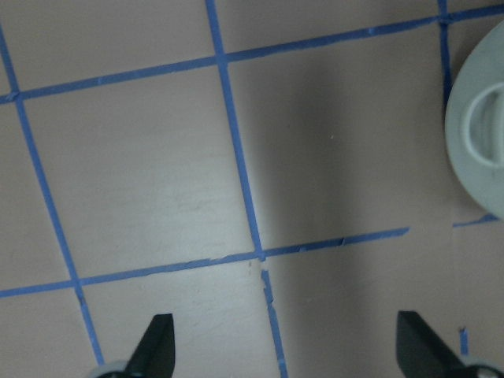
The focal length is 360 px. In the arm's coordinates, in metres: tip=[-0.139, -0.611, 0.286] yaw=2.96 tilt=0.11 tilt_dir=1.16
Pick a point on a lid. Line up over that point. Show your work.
Lid: pixel (475, 110)
Going straight down, the gripper lands at: (270, 187)
Offset right in the picture ≈ 0.210 m
Offset up in the picture ≈ 0.090 m
Picture right, in the arm's axes = (cos(yaw), sin(yaw)) = (cos(2.96), sin(2.96)) = (-0.984, 0.181)
Picture up, in the arm's axes = (-sin(yaw), cos(yaw)) = (-0.181, -0.984)
Move = offset right × picture right + offset up × picture up = 0.210 × (-0.984, 0.181) + 0.090 × (-0.181, -0.984) = (-0.223, -0.051) m
New position = tip + move = (-0.139, -0.611) + (-0.223, -0.051) = (-0.362, -0.662) m
Length of the move = √((-0.223)² + (-0.051)²) = 0.229 m
Lined up to begin with (within 0.02 m)? 0.229 ≥ 0.02, so no
